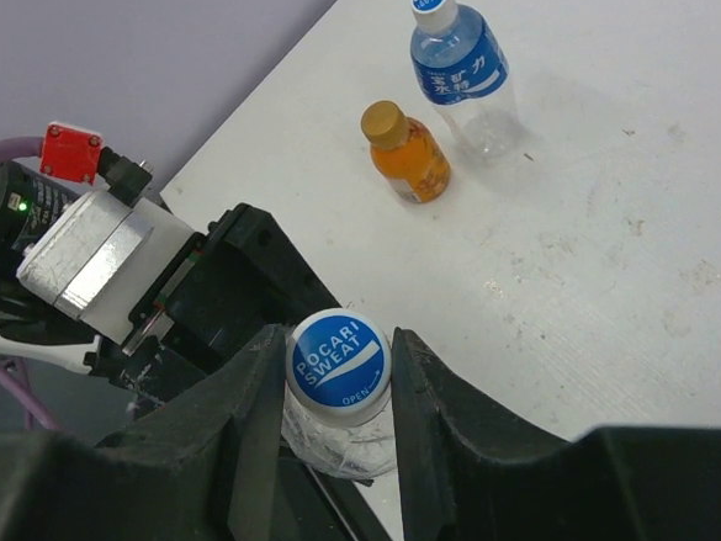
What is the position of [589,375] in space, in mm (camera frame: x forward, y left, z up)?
(453, -193, -88)

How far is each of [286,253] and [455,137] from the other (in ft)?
1.178

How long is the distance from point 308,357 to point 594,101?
1.648ft

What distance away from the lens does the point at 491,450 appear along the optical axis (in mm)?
66

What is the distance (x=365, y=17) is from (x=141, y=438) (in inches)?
29.01

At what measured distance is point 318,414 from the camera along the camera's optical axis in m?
0.138

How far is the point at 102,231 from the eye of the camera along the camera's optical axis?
7.11 inches

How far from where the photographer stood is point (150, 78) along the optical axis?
68.3cm

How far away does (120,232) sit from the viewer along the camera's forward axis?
18.3 centimetres

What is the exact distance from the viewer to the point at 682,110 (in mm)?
493

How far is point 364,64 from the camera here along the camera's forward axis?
0.685 meters

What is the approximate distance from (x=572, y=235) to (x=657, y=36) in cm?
22.2

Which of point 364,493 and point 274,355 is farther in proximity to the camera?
point 364,493

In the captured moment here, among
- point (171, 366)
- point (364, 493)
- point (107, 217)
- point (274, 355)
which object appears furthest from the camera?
point (364, 493)

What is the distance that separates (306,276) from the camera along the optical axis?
256 millimetres

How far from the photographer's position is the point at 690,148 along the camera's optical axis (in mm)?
479

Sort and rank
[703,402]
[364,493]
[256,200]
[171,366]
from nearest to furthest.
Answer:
1. [171,366]
2. [703,402]
3. [364,493]
4. [256,200]

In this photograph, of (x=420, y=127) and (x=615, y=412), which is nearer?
(x=615, y=412)

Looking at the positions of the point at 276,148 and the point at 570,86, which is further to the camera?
the point at 276,148

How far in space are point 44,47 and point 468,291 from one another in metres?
0.537

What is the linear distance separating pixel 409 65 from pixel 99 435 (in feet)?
1.973

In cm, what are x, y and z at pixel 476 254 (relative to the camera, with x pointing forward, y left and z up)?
(53.5, -11.5, 1.6)

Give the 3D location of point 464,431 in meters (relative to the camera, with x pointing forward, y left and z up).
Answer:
(0.076, -0.015, -0.023)
